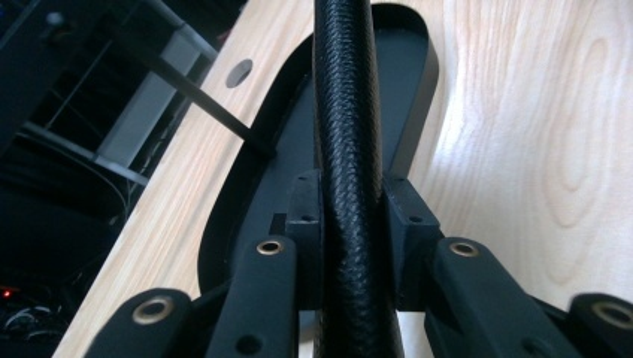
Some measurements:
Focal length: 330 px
For this image, is the camera closer to the rod at 344,90 or not, when compared with point 590,212?
[A] Yes
[B] No
A
Report the point-to-point distance between the rod at 344,90 and point 70,137.
[A] 0.99 m
[B] 1.72 m
B
Estimate depth: point 432,321.
[A] 0.05 m
[B] 0.03 m
[C] 0.11 m
[D] 0.07 m
D
